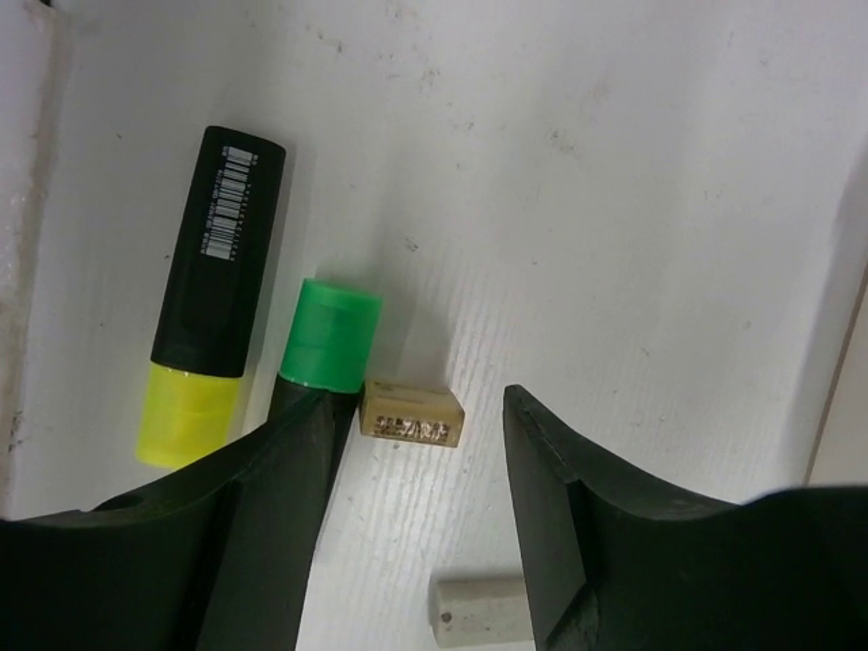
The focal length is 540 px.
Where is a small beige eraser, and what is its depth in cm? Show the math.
Pixel: (399, 412)
Opposite edges: (363, 407), (462, 419)
Size in pixels = sqrt((462 - 363)^2 + (419 - 407)^2) = 100 px
True size: about 3.2 cm
Depth = focal length * true size / size in pixels = 540 * 3.2 / 100 = 17.3 cm
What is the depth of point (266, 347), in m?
0.179
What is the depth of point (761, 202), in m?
0.205
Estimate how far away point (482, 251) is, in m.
0.187
